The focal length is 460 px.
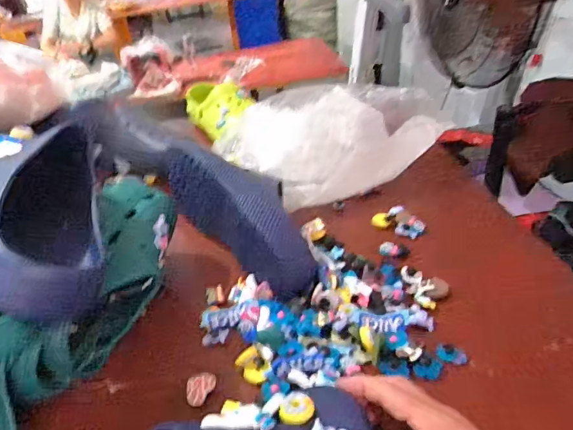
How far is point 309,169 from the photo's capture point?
650 mm

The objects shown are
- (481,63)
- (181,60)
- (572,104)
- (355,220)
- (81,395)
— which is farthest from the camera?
(181,60)

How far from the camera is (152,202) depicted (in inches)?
20.04

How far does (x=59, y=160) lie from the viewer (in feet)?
1.308

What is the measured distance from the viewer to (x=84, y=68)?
2.413 m

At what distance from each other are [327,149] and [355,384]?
35.9 cm

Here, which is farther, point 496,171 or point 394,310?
point 496,171

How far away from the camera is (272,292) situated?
1.621 ft

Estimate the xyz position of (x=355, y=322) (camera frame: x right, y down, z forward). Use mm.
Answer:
(64, 102, 449)

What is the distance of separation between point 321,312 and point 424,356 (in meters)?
0.099

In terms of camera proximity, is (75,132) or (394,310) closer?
(75,132)

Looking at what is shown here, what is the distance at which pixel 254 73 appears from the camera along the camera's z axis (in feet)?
7.593

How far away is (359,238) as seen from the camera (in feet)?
1.945

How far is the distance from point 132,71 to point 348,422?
6.481ft

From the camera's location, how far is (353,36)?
1734mm

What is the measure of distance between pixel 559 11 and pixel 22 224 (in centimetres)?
198.0

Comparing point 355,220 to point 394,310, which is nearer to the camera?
point 394,310

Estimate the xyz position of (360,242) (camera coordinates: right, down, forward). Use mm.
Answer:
(90, 34, 579)

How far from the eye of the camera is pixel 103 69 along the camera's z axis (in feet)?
7.684

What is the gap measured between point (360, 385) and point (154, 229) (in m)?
0.266

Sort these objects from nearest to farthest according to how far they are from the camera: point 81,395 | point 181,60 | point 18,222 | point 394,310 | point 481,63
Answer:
point 18,222 < point 81,395 < point 394,310 < point 481,63 < point 181,60

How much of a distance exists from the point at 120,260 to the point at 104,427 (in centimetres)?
14.9

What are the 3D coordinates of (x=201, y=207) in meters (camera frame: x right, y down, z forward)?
(-0.110, -0.010, 0.583)
